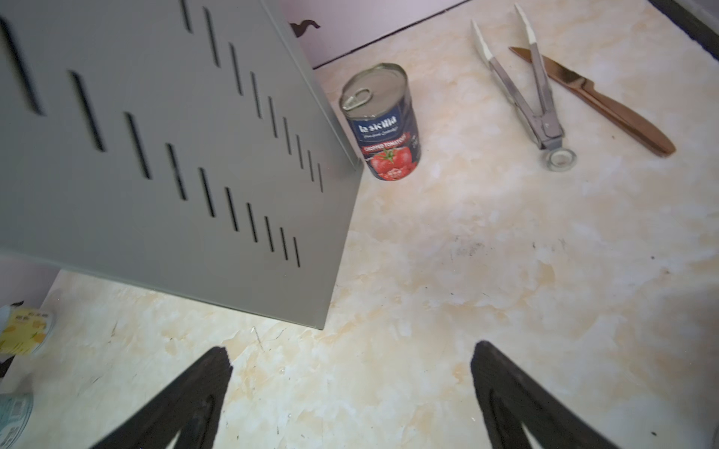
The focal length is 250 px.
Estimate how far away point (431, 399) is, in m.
0.22
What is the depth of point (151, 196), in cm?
12.6
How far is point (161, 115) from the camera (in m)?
0.13
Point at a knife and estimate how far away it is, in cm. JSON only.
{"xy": [635, 125], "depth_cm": 24.5}
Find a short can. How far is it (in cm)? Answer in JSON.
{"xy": [375, 100], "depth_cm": 25.4}
